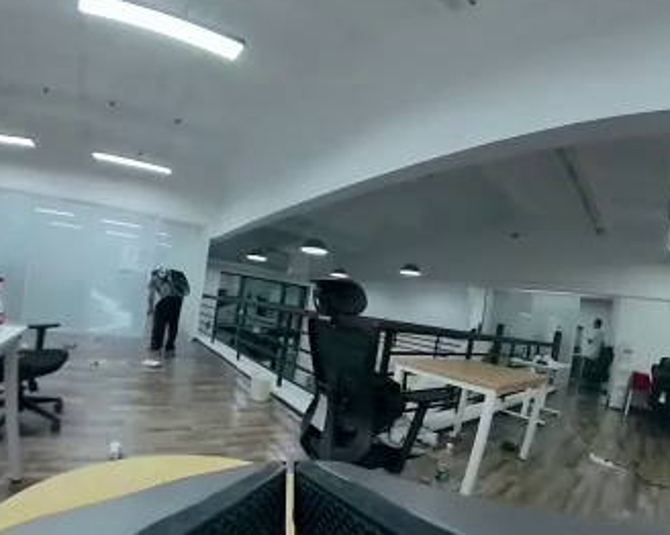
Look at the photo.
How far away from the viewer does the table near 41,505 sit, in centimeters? about 23.8 centimeters
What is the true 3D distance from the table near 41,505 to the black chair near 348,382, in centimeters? about 116.9 centimeters
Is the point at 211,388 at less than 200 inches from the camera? yes
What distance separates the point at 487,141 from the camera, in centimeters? about 181.1 centimeters
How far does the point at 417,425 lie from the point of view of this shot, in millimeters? about 1249 millimeters
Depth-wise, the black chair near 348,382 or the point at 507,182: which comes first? the black chair near 348,382
